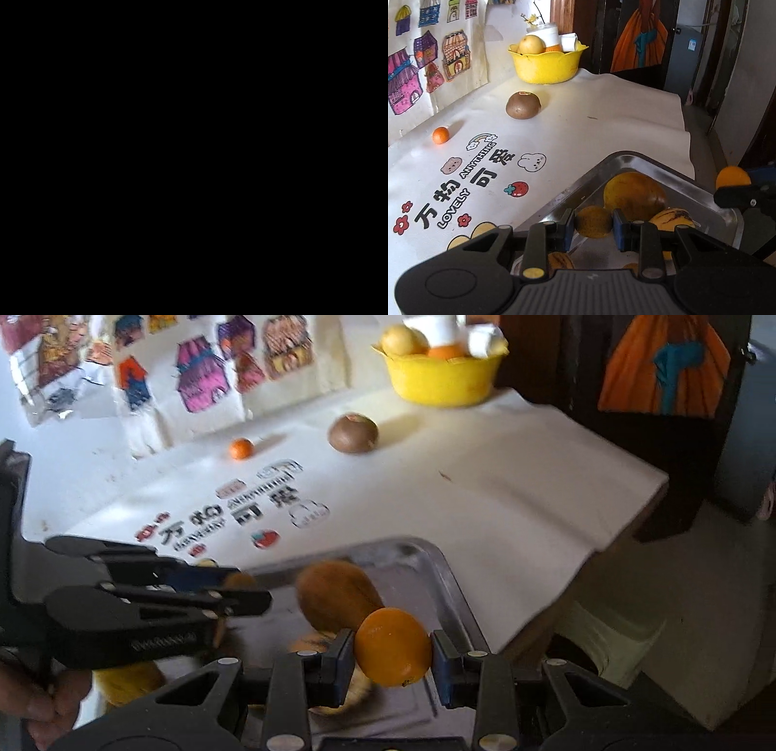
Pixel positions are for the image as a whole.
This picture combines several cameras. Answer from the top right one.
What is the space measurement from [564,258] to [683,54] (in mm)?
1946

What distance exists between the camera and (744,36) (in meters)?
0.919

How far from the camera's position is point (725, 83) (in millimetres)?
1629

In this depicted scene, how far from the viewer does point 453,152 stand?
0.292 meters

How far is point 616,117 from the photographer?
395 millimetres

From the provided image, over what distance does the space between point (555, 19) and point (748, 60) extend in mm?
1280

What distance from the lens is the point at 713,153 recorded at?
1.348 meters

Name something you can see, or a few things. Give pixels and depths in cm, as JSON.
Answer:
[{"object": "yellow bowl", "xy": [548, 66], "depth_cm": 44.3}, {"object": "white printed tablecloth", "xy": [591, 129], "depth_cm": 35.9}, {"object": "metal tray", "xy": [695, 192], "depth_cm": 23.1}, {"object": "large brown-yellow mango-like fruit", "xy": [635, 194], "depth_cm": 18.8}, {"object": "brown round fruit", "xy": [523, 104], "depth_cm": 34.6}, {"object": "small dull-orange fruit", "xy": [593, 222], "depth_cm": 13.9}]

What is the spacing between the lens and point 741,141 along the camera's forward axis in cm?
94.9

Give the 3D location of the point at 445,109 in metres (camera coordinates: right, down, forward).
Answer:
(-0.296, -0.105, 0.356)

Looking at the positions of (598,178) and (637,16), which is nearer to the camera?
(598,178)

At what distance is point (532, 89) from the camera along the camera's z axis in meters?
0.479

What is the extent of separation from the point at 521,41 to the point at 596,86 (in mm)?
226

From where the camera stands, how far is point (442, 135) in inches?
11.82

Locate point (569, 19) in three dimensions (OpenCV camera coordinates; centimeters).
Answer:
(-4.6, -41.9, 51.4)

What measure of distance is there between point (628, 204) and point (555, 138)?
0.186 meters

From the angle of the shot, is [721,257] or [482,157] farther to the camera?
[482,157]

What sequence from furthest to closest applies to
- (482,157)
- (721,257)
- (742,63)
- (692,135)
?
1. (692,135)
2. (742,63)
3. (482,157)
4. (721,257)
